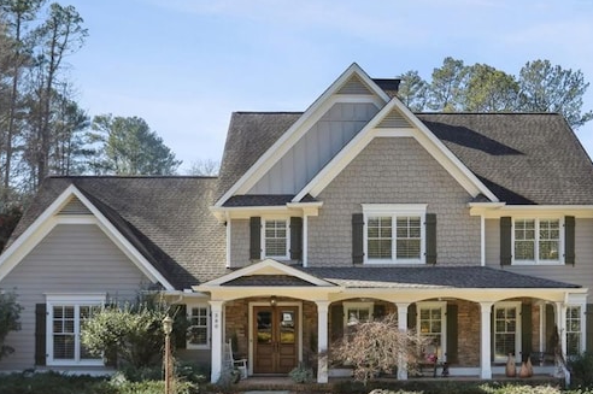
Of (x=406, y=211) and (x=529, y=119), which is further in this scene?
(x=529, y=119)

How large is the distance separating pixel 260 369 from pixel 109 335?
500 centimetres

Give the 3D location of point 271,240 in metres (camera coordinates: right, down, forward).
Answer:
(-0.75, 1.33, 23.98)

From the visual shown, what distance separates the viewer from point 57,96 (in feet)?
159

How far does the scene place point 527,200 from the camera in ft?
78.0

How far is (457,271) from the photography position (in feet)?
74.4

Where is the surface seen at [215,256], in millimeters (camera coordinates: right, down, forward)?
(-2553, 1855, 24682)

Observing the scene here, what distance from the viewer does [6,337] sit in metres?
22.7

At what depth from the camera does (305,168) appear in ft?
78.5

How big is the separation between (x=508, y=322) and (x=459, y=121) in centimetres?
756

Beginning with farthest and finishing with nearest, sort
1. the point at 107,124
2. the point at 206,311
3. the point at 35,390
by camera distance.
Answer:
the point at 107,124
the point at 206,311
the point at 35,390

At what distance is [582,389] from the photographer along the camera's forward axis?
825 inches

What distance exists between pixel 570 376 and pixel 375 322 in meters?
6.11

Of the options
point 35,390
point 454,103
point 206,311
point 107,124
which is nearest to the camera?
point 35,390

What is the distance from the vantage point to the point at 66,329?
22856 mm

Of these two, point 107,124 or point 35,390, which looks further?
point 107,124

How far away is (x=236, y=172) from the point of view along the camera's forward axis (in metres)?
25.1

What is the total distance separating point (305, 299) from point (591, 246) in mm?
9306

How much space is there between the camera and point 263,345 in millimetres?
23769

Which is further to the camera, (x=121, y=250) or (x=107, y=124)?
(x=107, y=124)

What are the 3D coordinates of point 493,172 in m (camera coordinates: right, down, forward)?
(6.30, -0.77, 24.96)

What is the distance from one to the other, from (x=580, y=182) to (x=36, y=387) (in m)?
17.0

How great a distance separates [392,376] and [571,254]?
6.88 meters
